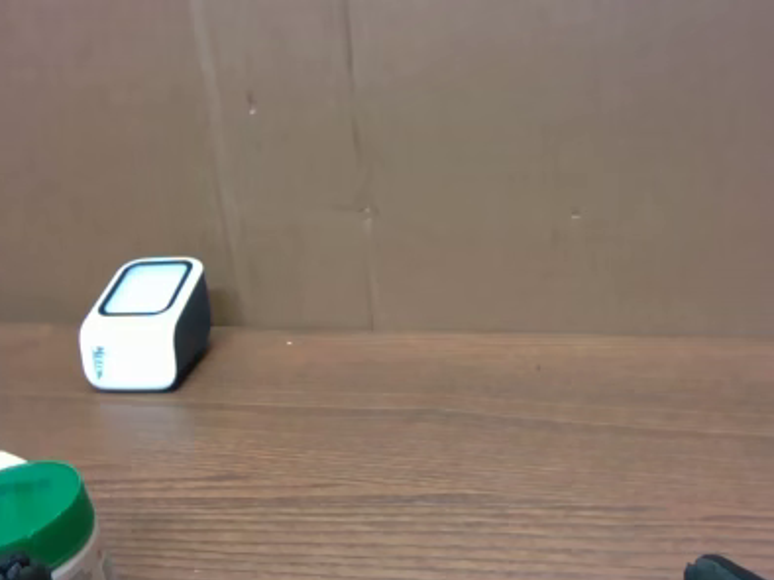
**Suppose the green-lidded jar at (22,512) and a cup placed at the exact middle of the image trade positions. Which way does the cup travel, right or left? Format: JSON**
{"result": "left"}

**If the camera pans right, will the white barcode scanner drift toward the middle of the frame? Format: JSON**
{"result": "no"}

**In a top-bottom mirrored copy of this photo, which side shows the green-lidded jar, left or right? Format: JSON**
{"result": "left"}

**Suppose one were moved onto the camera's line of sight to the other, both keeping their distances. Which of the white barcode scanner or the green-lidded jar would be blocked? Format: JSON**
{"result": "the white barcode scanner"}

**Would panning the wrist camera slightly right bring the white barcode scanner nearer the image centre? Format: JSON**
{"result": "no"}

